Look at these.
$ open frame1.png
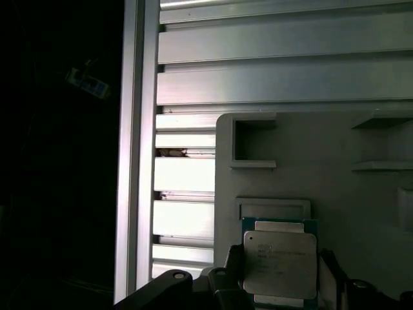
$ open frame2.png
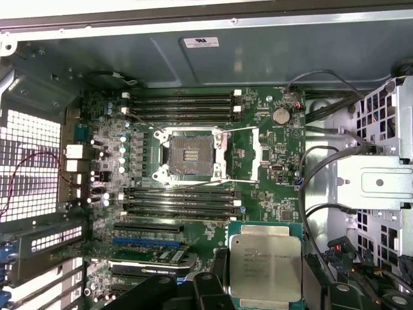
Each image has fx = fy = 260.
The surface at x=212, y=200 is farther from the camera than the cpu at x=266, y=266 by 17.3 cm.
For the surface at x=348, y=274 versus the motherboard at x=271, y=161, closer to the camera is the surface at x=348, y=274.
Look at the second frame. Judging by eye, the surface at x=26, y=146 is 26.5 cm from the camera.
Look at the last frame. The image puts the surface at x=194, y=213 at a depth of 31.4 cm.
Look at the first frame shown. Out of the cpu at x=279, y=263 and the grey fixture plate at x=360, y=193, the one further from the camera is the grey fixture plate.
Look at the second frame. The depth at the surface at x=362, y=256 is 28.4 cm.
